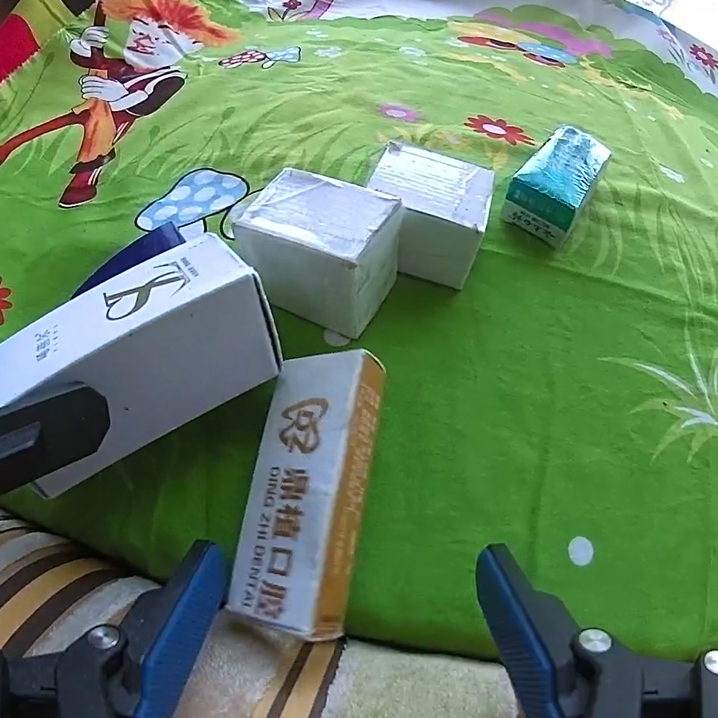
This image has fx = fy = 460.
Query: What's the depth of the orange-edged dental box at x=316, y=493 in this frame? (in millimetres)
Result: Looks like 117 mm.
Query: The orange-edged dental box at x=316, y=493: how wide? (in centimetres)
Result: That'd be about 3.1 cm.
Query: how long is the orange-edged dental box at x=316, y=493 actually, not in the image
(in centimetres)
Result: 7.6 cm.
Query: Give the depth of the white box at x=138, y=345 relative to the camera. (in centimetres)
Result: Roughly 10.3 cm from the viewpoint.
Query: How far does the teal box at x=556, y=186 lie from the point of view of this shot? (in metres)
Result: It's 0.158 m away.
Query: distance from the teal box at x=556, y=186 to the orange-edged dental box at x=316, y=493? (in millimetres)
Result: roughly 157 mm
